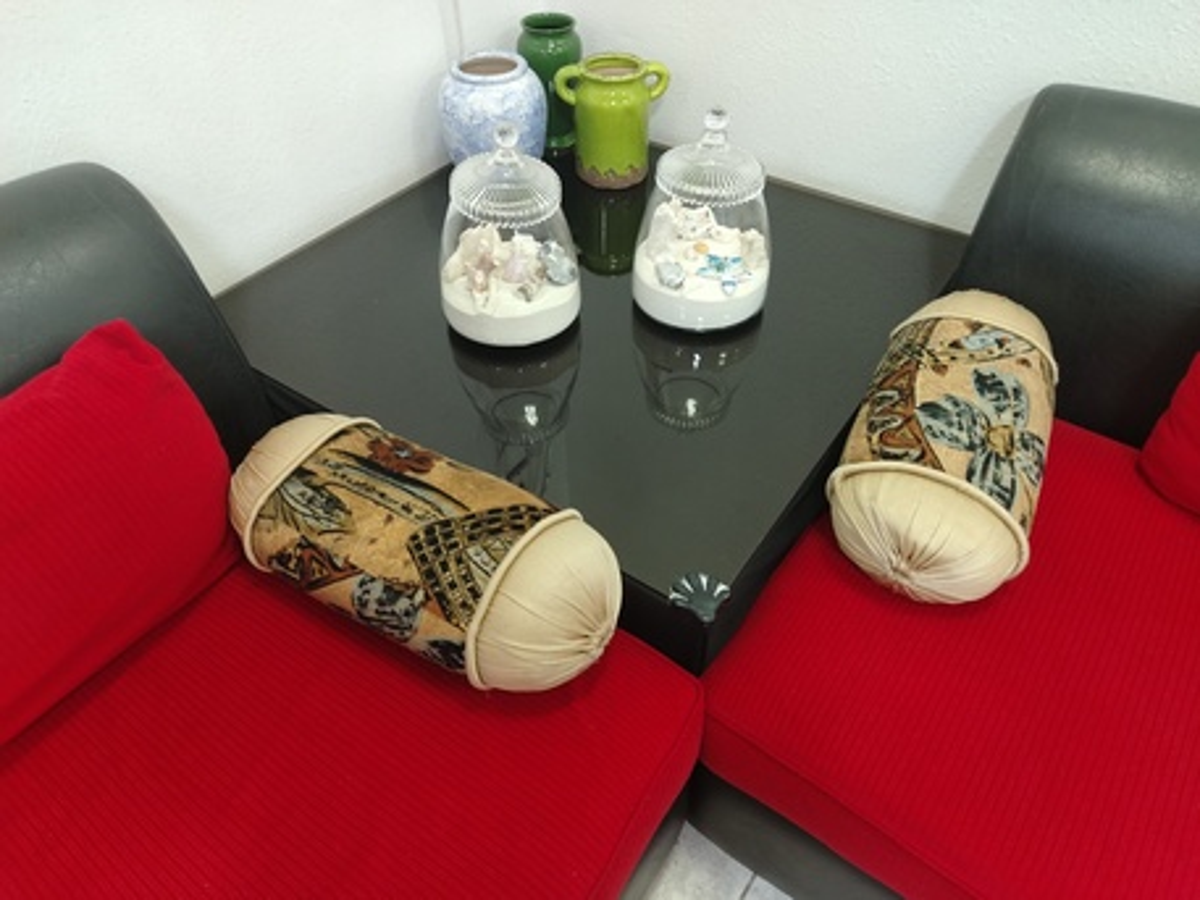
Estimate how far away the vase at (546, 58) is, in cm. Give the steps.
Opposite edges: (533, 13), (572, 147)
True size: about 26.3 cm
Apparent size = sqrt((572 - 533)^2 + (147 - 13)^2) = 140 px
Focal length: about 830 px
Depth = focal length * true size / apparent size = 830 * 26.3 / 140 = 155.9 cm
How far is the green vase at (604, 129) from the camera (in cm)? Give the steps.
Opposite edges: (611, 53), (611, 189)
True size: about 24.1 cm
Apparent size = 189 - 53 = 136 px
Depth = focal length * true size / apparent size = 830 * 24.1 / 136 = 147.1 cm
